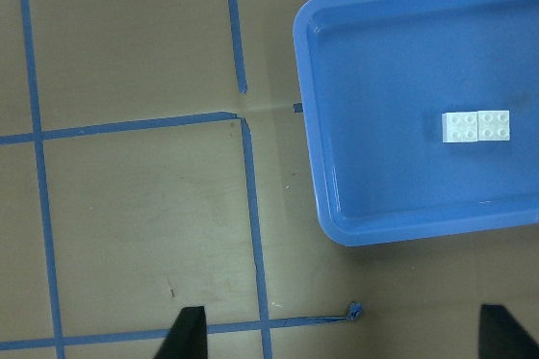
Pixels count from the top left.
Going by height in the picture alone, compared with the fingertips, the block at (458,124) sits higher.
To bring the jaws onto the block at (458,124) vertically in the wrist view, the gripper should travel 4.9 centimetres up.
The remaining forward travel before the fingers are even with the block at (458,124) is 32.3 centimetres.
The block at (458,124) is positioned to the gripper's right.
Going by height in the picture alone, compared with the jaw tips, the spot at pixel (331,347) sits lower.
